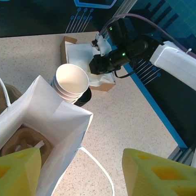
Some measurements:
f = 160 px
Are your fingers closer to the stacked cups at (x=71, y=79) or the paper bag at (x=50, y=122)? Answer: paper bag
